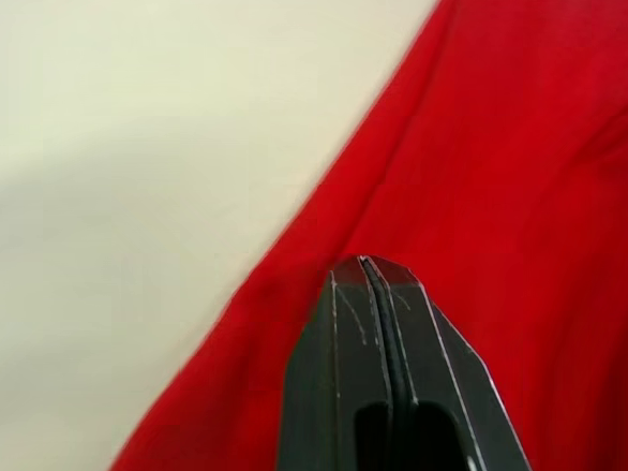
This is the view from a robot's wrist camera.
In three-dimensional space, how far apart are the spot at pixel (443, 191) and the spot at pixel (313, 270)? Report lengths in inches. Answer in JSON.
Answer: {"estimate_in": 1.7}
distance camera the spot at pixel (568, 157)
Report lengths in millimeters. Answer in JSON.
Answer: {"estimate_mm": 121}
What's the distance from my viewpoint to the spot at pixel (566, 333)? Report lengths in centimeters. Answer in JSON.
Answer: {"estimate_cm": 9.8}
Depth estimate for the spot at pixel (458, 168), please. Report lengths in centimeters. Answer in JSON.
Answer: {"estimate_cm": 11.6}
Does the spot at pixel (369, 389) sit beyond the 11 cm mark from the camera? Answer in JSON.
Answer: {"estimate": false}
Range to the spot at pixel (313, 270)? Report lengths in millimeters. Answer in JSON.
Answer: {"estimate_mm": 100}
